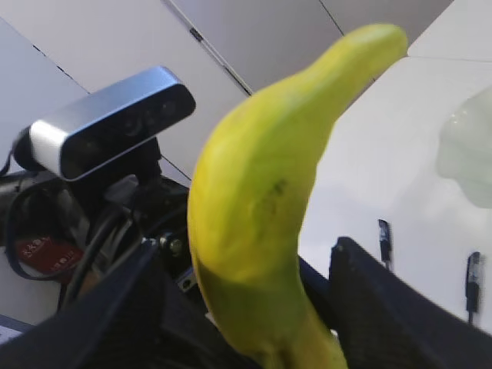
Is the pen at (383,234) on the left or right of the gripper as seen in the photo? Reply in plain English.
right
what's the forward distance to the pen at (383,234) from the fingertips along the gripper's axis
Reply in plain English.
32.9cm or so.
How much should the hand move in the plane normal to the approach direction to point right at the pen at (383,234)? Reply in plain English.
It's 19.5cm right and 21.9cm down.
